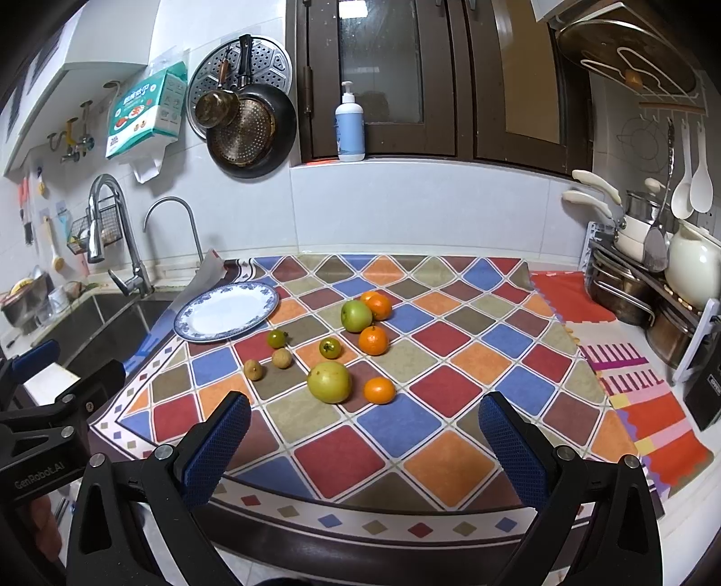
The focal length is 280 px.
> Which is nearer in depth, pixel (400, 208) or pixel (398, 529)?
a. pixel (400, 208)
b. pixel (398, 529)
b.
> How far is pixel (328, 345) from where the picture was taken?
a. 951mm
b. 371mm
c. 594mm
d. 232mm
b.
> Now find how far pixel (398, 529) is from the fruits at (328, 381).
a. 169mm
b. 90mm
a.
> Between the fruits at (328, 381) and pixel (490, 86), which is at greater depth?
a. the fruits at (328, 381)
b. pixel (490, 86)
b.
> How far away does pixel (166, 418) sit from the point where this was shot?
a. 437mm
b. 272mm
b.
